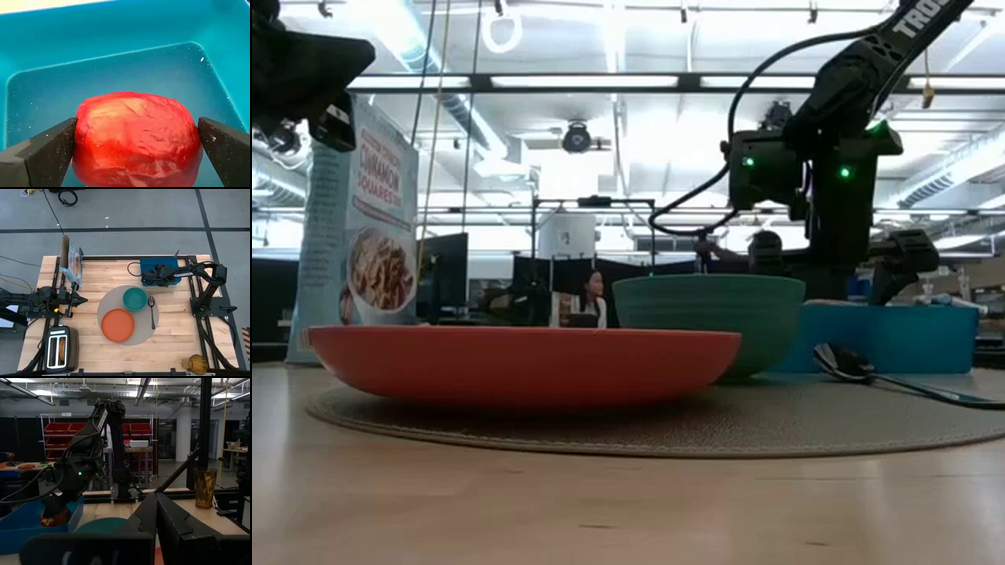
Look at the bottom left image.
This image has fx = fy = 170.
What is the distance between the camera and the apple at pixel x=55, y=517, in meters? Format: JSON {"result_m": 0.451}
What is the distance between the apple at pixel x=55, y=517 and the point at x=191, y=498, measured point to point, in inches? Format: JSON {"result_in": 23.0}
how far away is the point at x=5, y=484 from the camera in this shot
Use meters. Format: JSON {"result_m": 2.771}
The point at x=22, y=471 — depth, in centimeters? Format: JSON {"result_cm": 280.1}
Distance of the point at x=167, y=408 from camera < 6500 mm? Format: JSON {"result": true}
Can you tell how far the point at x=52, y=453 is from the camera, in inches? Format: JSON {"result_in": 145.9}
